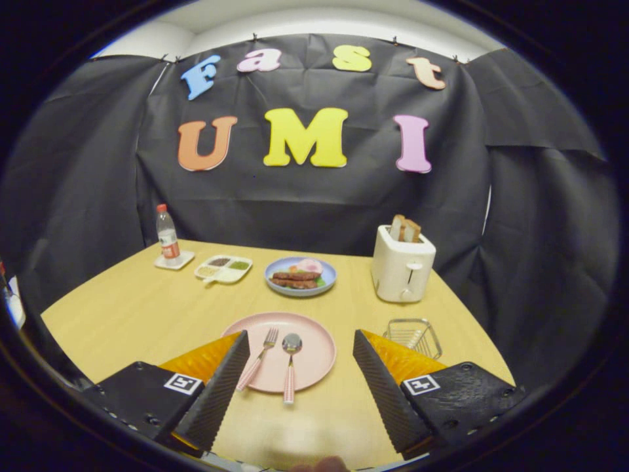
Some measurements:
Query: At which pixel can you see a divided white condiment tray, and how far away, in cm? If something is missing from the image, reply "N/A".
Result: column 223, row 268, 57 cm
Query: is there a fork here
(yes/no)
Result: yes
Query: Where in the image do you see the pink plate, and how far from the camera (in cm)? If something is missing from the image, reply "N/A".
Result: column 314, row 337, 35 cm
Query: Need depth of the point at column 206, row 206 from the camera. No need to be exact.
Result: It's about 87 cm away.
